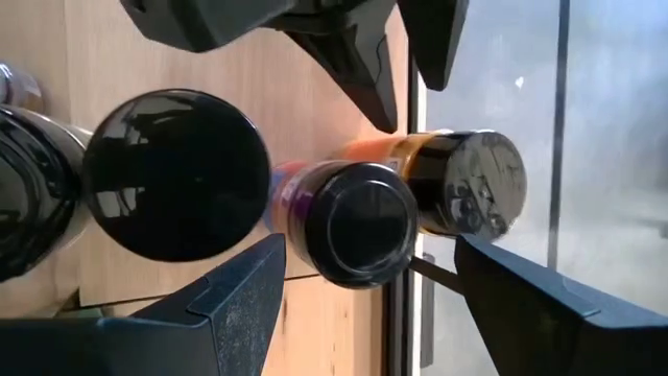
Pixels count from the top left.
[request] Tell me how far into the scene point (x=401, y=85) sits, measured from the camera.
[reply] 235 mm
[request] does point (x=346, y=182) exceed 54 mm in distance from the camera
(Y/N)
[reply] Y
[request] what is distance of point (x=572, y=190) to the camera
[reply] 1693 mm
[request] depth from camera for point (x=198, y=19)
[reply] 69 mm
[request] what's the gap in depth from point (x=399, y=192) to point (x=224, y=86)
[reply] 69 mm
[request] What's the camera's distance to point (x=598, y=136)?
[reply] 1745 mm
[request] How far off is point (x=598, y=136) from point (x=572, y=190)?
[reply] 336 mm
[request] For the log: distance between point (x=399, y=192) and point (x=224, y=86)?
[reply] 124 mm
